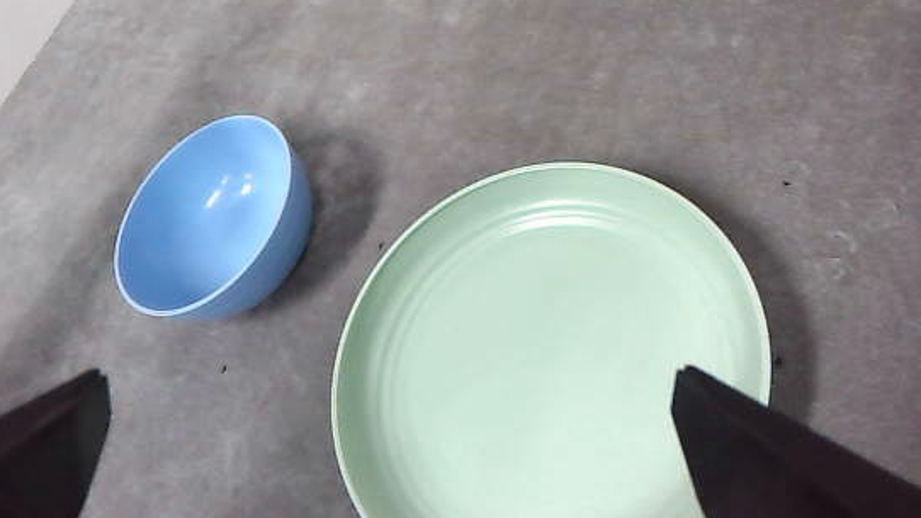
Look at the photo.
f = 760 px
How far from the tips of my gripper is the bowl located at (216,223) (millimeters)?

406 mm away.

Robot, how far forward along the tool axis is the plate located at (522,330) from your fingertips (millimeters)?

Close to 218 mm.

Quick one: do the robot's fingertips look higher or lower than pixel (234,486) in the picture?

The robot's fingertips are higher in the picture.

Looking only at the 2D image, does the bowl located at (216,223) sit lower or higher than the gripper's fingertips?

In the 2D image, the bowl located at (216,223) appears higher than the gripper's fingertips.

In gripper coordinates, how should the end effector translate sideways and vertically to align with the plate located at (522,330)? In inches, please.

Move the gripper 2.5 in right and 4.6 in down.

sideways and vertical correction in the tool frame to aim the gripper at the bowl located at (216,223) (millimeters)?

The alignment correction needed for the bowl located at (216,223) in the gripper's own frame is 116 mm left and 122 mm down.

